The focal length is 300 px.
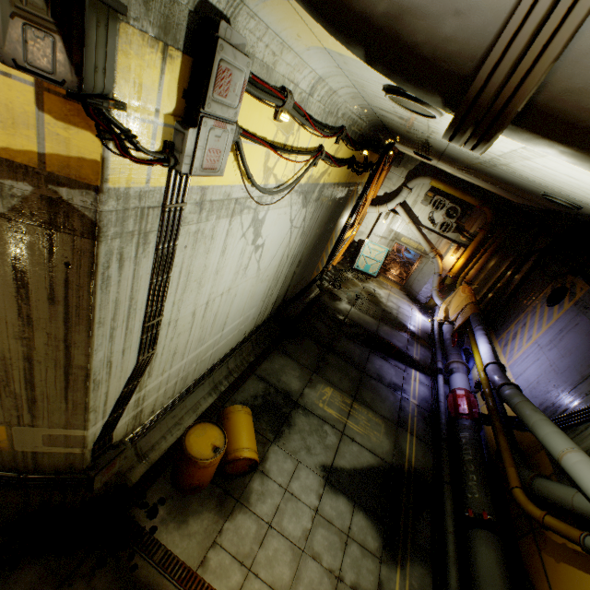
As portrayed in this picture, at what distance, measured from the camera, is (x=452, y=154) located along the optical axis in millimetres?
7656

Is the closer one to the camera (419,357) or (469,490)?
(469,490)

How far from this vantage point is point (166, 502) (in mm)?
5316

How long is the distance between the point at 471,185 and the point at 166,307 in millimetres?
17829

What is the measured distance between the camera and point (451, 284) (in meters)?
17.8

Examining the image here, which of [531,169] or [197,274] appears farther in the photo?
[531,169]

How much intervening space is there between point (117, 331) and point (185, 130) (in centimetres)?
231

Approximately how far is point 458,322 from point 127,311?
15.0 m

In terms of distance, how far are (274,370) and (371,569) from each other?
4.97m

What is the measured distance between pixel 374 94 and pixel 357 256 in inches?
615

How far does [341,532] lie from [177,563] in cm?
316

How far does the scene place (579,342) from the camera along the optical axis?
27.7 ft

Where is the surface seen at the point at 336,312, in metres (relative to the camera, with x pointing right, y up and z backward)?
(1.92, -0.82, -13.52)

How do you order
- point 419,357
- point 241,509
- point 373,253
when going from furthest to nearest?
point 373,253 > point 419,357 > point 241,509

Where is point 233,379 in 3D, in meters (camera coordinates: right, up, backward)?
(-1.69, -2.33, -8.16)

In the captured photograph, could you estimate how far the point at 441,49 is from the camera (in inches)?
32.0

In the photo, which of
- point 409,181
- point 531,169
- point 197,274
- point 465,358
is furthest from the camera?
point 409,181

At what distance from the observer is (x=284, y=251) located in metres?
7.44

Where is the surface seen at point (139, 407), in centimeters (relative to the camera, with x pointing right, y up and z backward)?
(-258, -186, -489)

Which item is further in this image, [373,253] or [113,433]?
[373,253]

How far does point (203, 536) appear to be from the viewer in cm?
512

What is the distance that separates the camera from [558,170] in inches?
160

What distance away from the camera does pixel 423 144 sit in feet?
27.3
